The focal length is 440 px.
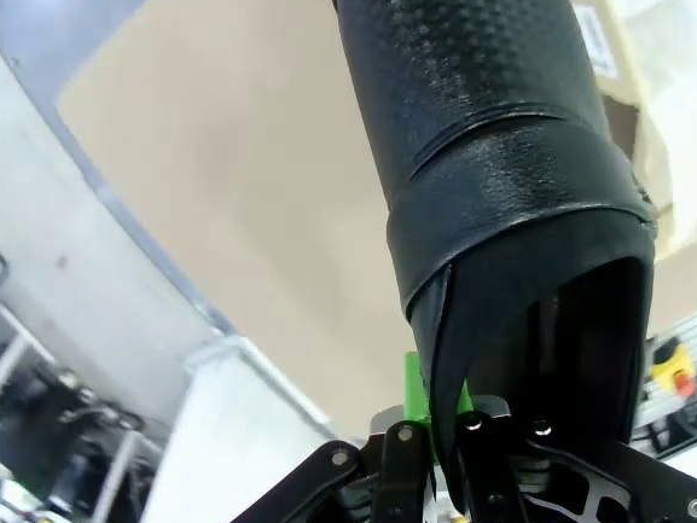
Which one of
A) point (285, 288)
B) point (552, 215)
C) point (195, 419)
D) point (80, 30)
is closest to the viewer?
point (552, 215)

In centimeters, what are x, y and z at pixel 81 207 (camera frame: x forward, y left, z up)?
(143.8, 100.6, 20.6)

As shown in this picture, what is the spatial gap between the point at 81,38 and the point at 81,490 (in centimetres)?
276.9

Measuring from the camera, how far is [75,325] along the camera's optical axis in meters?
1.810

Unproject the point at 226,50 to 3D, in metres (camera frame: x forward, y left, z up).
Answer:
(0.319, 0.100, 0.171)

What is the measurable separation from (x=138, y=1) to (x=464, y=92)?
4.477ft

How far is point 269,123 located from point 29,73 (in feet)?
4.734

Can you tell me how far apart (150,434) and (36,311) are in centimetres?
101.4

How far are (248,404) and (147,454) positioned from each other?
1.244 m

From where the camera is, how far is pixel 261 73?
330mm

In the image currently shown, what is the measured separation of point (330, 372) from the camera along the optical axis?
0.533 meters

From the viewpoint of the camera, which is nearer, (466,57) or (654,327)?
(466,57)

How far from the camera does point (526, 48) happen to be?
95mm

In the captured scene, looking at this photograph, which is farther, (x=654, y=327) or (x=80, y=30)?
(x=80, y=30)

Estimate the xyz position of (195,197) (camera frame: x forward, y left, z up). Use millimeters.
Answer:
(399, 146, 61)

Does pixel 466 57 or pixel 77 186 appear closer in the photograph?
pixel 466 57

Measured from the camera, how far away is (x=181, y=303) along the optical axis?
167.4 centimetres

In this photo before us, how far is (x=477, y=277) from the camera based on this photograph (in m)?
0.087

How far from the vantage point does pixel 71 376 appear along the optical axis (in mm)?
2058

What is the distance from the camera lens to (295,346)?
507mm

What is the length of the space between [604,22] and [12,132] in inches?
71.14

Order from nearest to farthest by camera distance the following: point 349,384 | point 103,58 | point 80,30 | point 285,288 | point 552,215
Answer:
point 552,215 < point 103,58 < point 285,288 < point 349,384 < point 80,30

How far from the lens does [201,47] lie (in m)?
0.318
